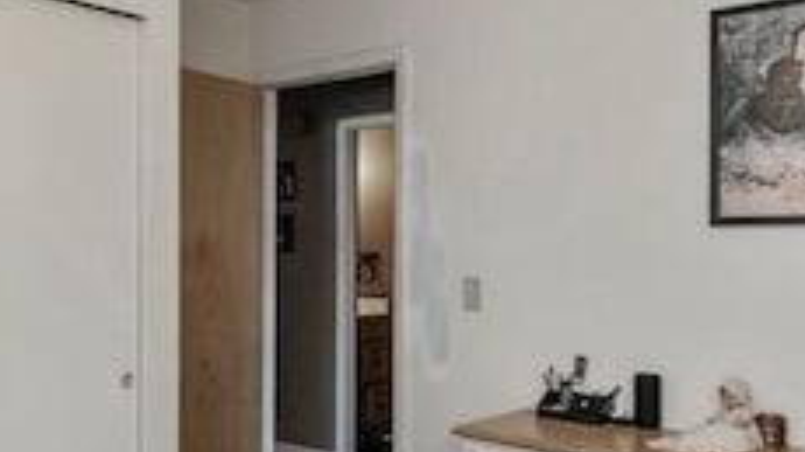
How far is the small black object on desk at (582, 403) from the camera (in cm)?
290.8
